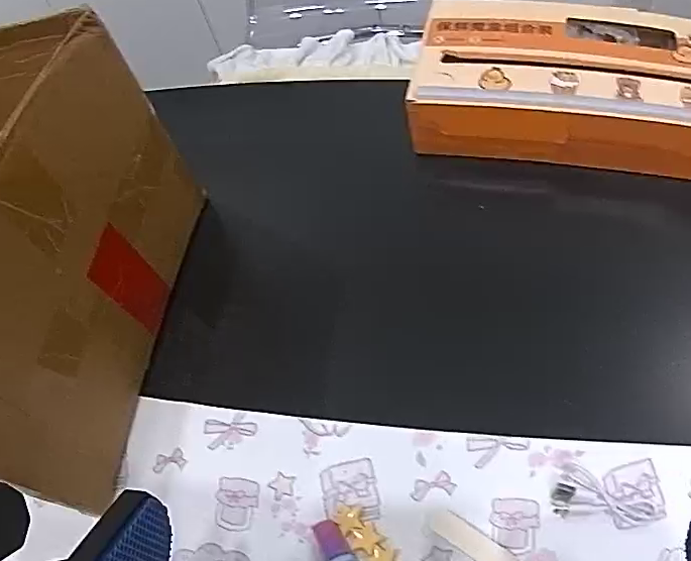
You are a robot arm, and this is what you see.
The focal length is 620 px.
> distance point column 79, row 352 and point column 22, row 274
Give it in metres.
I get 0.077 metres.
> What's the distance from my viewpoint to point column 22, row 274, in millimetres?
I'd say 336 millimetres.
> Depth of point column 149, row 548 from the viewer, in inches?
About 4.2 inches.
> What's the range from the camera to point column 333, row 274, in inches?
About 19.2 inches from the camera.
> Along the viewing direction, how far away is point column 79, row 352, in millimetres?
391 millimetres from the camera.
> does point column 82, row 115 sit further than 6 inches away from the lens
yes
